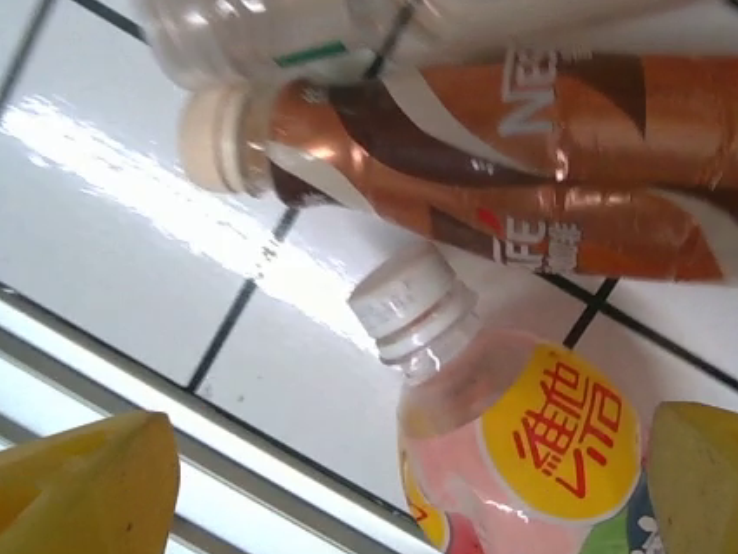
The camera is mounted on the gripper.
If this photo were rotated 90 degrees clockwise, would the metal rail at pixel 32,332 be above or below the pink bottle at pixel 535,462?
Above

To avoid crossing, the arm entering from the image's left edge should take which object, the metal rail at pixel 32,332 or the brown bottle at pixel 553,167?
The metal rail

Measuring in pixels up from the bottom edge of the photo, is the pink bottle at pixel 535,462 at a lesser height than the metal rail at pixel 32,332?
Yes

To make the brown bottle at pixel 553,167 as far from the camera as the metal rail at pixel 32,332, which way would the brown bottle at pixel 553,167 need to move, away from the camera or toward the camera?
Away from the camera

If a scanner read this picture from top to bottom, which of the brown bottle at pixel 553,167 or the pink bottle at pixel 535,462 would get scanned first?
The brown bottle

